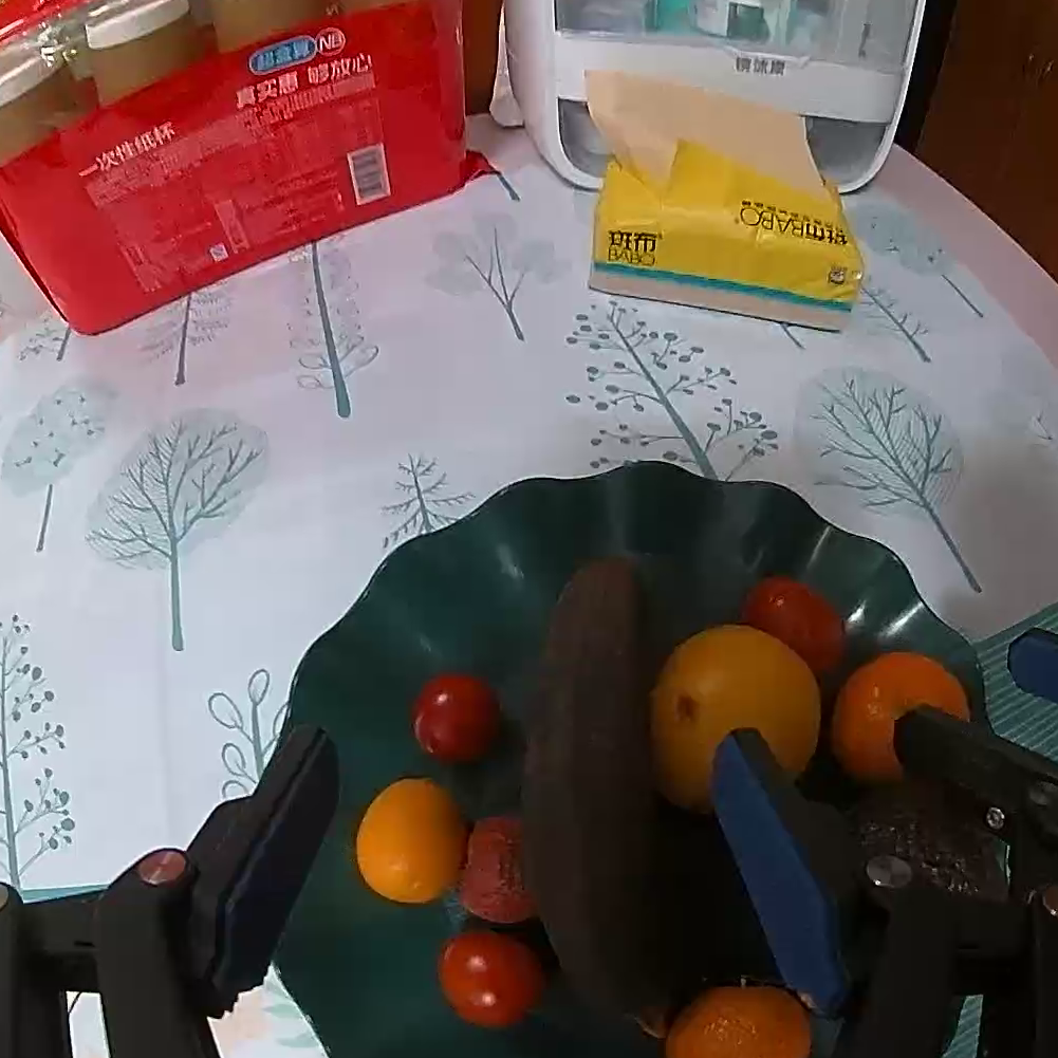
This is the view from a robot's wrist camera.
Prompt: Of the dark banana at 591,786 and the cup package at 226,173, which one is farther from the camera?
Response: cup package

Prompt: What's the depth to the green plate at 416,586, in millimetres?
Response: 214

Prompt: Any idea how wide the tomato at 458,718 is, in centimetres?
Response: 2.6

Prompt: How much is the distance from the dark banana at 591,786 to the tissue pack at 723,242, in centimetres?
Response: 25.2

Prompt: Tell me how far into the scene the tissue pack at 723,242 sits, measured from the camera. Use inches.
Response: 10.6

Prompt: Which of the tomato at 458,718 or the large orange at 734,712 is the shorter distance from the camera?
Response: large orange

